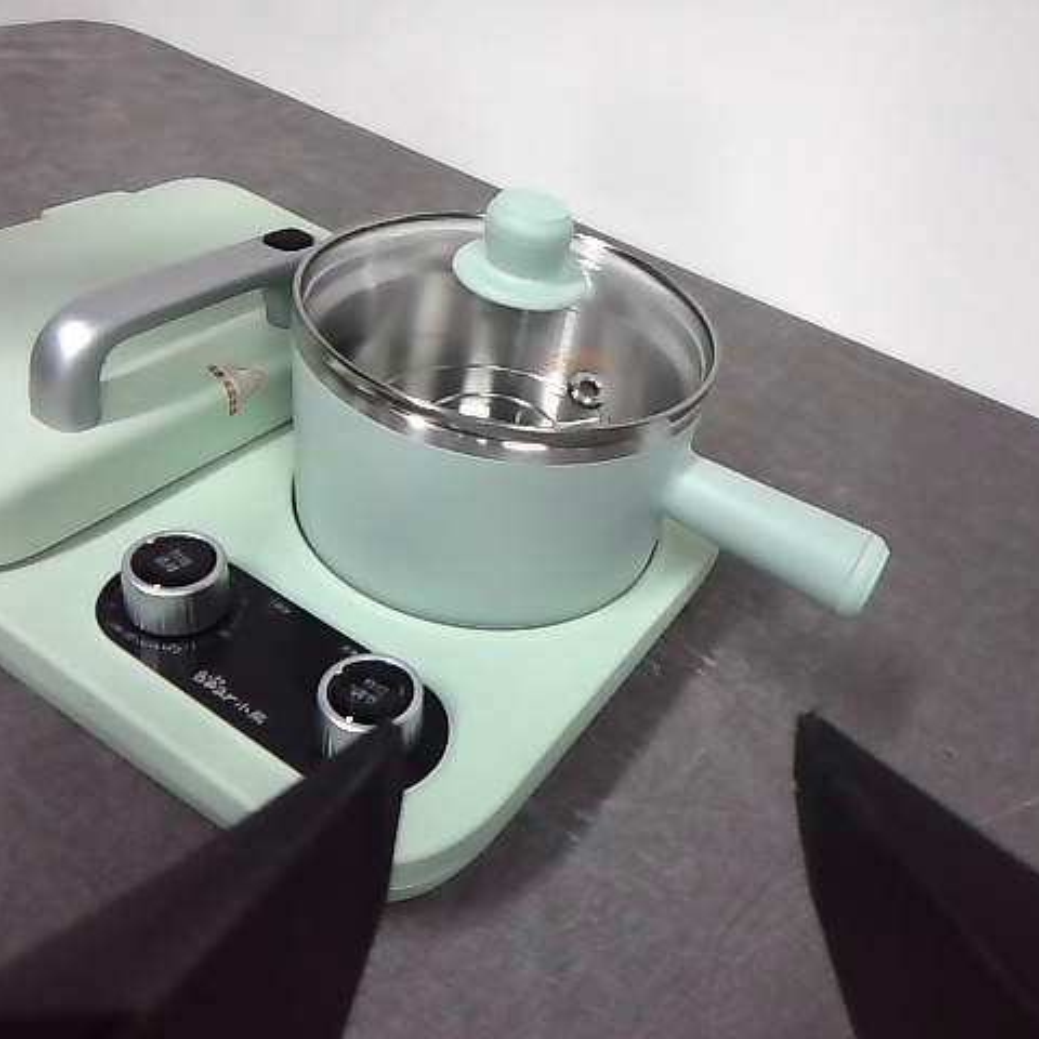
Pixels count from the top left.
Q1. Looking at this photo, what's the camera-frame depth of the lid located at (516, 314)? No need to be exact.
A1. 15 in

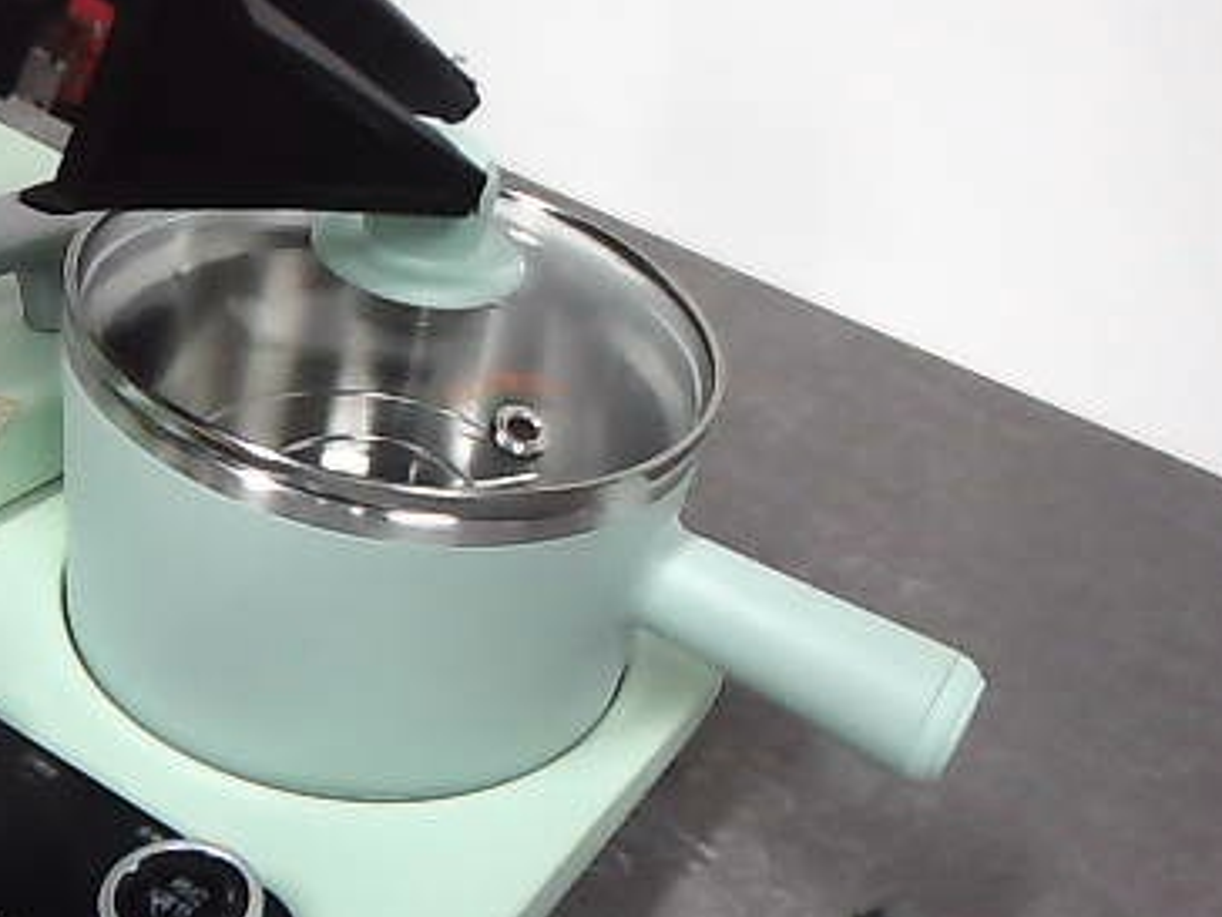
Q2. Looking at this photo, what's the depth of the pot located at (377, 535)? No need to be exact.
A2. 13 in

